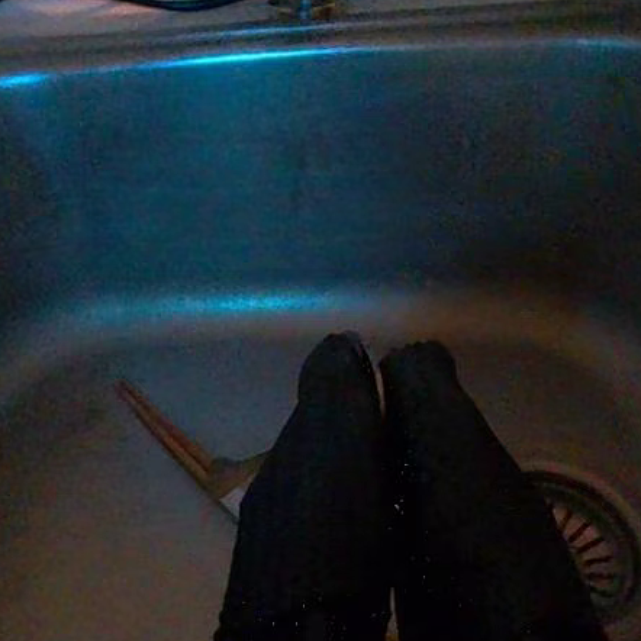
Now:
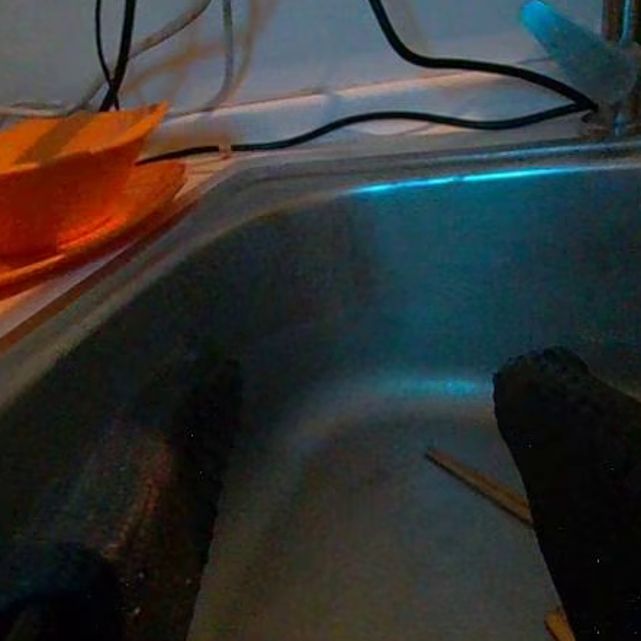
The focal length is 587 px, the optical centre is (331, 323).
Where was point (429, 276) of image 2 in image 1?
[122, 184]
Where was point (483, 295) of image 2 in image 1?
[186, 202]
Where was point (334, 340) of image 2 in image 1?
[19, 267]
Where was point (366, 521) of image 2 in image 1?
[85, 465]
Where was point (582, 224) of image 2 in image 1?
[275, 117]
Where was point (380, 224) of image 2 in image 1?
[50, 123]
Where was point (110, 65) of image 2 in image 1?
out of view
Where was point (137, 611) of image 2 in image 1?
on the gripper
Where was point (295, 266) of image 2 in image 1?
out of view
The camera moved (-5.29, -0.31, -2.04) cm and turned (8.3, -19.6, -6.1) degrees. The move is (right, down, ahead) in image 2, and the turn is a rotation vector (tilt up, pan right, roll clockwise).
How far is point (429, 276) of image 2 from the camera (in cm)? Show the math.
Match in image 1: (122, 184)
Lens distortion: small
Without the rotation = (122, 184) rotated by (-8.3, 19.6, 6.1) degrees = (343, 268)
Parallax in x = 343 - 429 = -86 px
Pixels from centre = 343 - 331 = 12 px
Depth = (focal length * move right - pixels from centre * move ahead) / parallax = (587 * (-5.29) - 12 * (-2.04)) / (-86) = (-3105.23 - (-24.48)) / (-86) = -3080.75 / (-86) = 35.8 cm
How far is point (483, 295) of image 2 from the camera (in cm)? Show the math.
Match in image 1: (186, 202)
Lens distortion: small
Without the rotation = (186, 202) rotated by (-8.3, 19.6, 6.1) degrees = (399, 287)
Parallax in x = 399 - 483 = -84 px
Pixels from centre = 399 - 331 = 68 px
Depth = (focal length * move right - pixels from centre * move ahead) / parallax = (587 * (-5.29) - 68 * (-2.04)) / (-84) = (-3105.23 - (-138.72)) / (-84) = -2966.51 / (-84) = 35.3 cm
